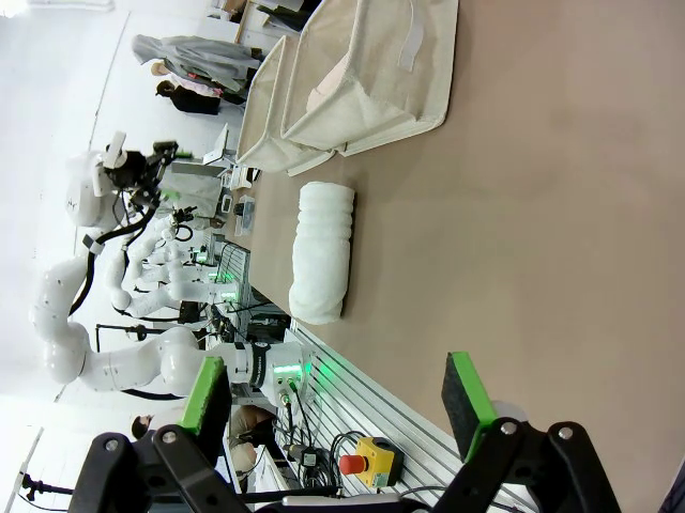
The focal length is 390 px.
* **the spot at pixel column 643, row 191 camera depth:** 208mm
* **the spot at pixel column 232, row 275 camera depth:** 2396mm
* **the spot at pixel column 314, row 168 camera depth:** 779mm
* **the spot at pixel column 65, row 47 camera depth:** 3941mm
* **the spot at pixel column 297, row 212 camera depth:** 848mm
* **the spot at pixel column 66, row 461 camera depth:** 2585mm
